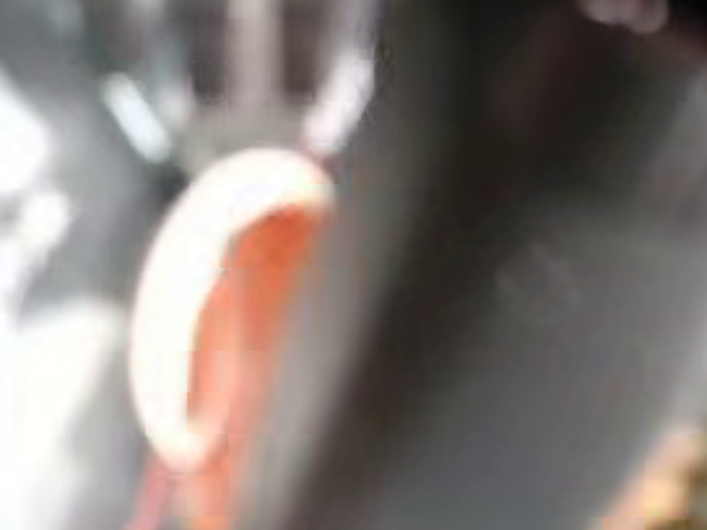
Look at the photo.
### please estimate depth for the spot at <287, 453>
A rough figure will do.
4 inches.

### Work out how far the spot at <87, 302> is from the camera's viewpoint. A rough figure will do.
15 inches.

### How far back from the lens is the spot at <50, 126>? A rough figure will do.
14 inches.

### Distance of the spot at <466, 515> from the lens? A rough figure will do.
3 inches.

